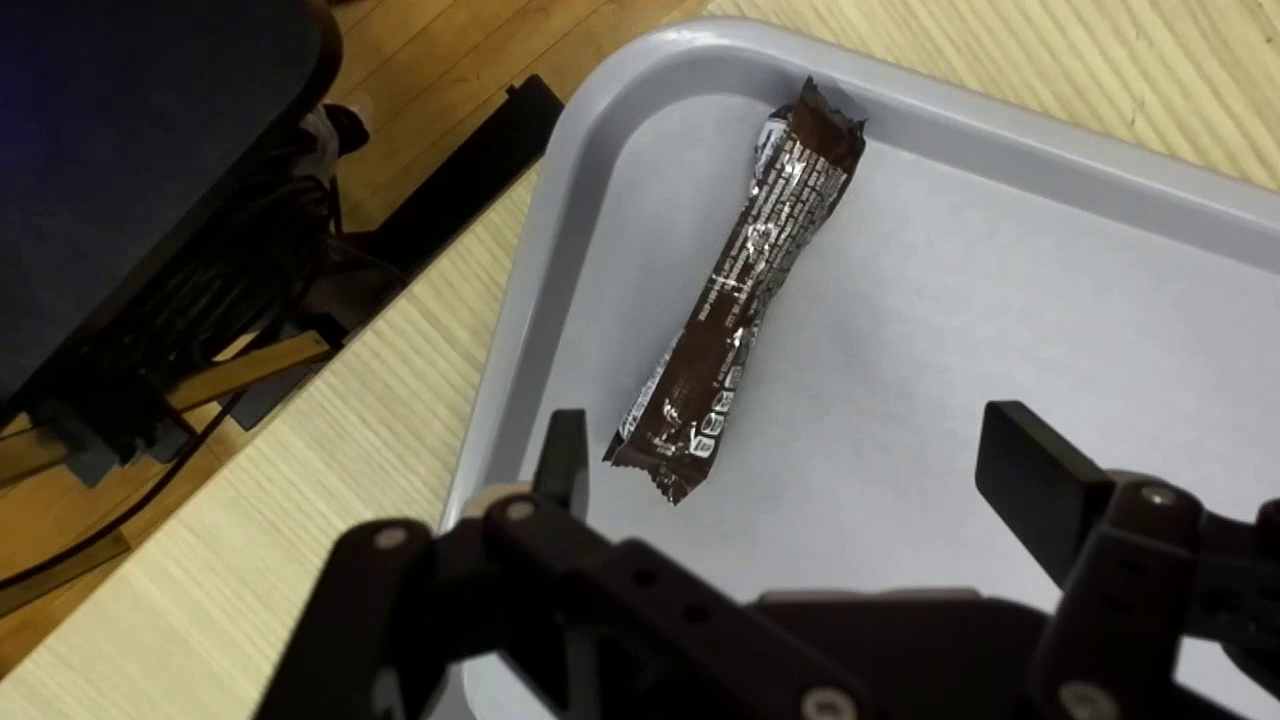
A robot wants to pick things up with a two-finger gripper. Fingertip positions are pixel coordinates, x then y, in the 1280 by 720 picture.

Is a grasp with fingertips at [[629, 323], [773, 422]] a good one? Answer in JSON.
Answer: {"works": true}

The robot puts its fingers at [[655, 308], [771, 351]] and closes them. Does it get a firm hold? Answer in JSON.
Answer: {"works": true}

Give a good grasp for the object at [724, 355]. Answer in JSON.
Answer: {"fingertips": [[671, 272], [790, 329]]}

